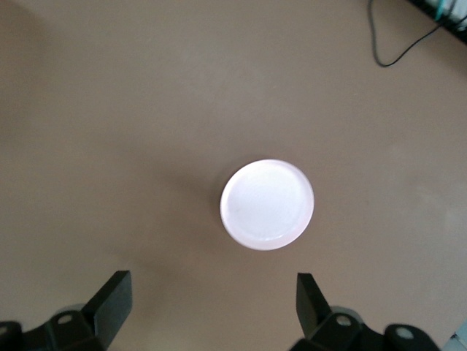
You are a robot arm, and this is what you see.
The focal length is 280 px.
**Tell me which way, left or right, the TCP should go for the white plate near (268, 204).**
right

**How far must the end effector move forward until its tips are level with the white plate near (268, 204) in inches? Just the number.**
15.9

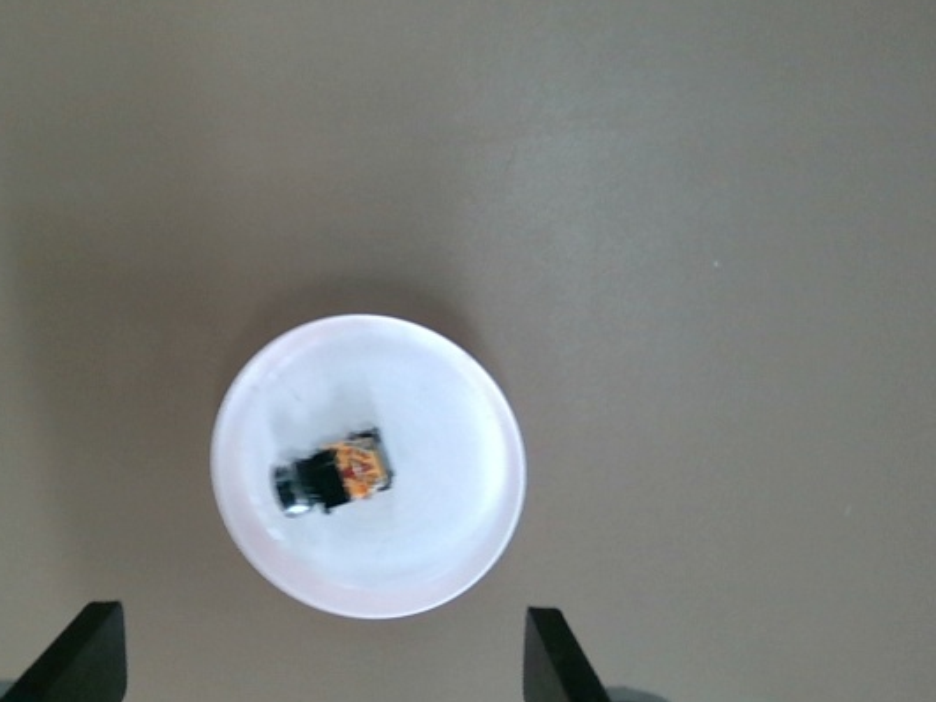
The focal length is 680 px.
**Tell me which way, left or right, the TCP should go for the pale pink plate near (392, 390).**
right

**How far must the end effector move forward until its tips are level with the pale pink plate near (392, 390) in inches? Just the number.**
9.7

